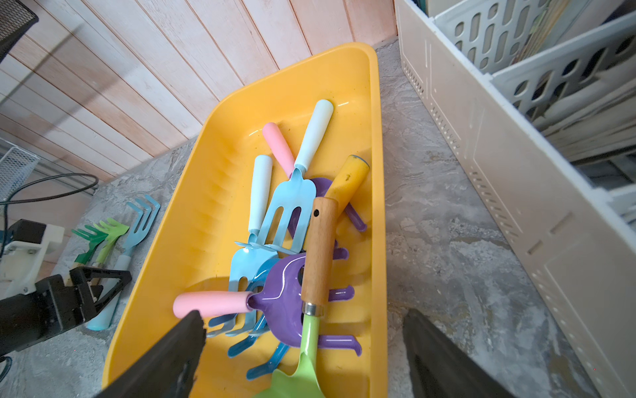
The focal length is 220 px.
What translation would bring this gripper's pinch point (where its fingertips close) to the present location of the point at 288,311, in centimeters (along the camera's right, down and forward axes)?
(-1.5, 4.3, 9.9)

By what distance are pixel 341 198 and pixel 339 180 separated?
0.056 feet

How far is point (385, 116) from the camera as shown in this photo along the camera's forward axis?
10.68 inches

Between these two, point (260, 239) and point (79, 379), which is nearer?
point (260, 239)

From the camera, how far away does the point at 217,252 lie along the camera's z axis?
29.4 cm

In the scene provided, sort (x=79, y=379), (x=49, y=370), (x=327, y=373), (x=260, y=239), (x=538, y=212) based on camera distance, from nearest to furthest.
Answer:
(x=538, y=212) → (x=327, y=373) → (x=260, y=239) → (x=79, y=379) → (x=49, y=370)

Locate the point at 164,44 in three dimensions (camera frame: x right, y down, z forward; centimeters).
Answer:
(-25.1, -25.2, 39.6)

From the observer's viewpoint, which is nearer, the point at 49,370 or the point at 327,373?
the point at 327,373

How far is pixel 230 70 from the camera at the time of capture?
42.3 cm

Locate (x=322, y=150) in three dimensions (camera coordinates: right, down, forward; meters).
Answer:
(0.022, -0.055, 0.289)

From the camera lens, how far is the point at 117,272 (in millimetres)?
344

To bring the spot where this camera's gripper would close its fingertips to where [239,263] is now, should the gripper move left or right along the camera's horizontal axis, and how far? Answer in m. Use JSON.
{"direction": "left", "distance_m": 0.077}

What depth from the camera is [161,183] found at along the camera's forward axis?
1.620 ft

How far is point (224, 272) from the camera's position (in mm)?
276

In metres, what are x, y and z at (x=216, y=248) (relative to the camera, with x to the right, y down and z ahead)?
(-0.118, 0.065, 0.297)

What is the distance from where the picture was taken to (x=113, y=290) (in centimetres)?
33.1

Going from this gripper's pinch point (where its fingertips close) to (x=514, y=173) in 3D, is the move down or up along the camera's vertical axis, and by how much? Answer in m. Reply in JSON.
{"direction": "up", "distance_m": 0.063}

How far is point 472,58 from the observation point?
0.681ft

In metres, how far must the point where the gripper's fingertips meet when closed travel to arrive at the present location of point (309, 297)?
0.09

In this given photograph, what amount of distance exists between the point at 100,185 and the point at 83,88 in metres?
0.32

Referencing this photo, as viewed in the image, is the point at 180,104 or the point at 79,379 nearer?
the point at 79,379

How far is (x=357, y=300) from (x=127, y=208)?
1.876 feet

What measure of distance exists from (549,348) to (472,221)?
0.08 m

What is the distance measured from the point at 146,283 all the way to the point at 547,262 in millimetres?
332

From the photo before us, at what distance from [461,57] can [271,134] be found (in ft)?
0.73

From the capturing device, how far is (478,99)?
0.467 ft

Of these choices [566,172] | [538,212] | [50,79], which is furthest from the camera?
[50,79]
